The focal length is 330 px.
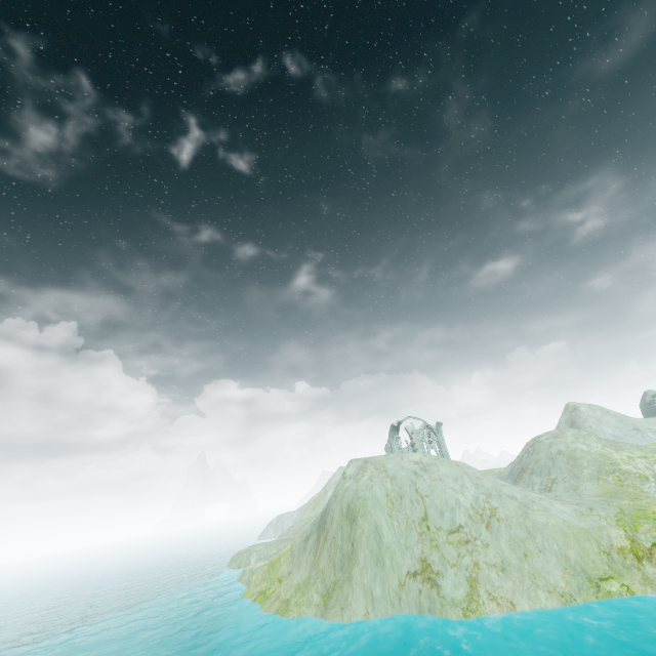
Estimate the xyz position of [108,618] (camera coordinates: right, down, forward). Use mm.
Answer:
(-27127, 35853, 40469)

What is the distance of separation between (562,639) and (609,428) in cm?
5976

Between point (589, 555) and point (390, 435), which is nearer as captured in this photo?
point (589, 555)

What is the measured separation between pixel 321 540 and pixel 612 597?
1703 centimetres

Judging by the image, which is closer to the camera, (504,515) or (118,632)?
(504,515)

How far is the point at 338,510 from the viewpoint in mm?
24188

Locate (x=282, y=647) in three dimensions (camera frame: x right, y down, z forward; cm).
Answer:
(-268, 1877, 1928)

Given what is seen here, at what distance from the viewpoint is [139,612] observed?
133 feet

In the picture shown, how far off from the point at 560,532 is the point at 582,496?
17.3ft

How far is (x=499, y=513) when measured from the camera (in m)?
20.1

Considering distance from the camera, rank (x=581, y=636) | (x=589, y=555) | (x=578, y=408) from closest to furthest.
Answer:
1. (x=581, y=636)
2. (x=589, y=555)
3. (x=578, y=408)

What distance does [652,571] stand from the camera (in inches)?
631

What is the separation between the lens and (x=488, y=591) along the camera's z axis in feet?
56.6

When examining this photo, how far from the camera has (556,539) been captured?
59.7 ft

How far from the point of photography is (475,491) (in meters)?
21.7

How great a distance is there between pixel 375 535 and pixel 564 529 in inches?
423

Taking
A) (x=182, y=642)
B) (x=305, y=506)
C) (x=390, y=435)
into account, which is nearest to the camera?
(x=182, y=642)

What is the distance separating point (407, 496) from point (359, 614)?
7.15 meters

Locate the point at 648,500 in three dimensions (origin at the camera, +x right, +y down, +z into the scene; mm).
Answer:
(18921, 10202, 19375)

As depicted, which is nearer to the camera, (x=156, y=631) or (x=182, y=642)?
(x=182, y=642)

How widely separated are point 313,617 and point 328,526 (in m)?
5.24

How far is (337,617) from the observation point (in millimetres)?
19234

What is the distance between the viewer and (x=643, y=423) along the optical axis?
196 ft
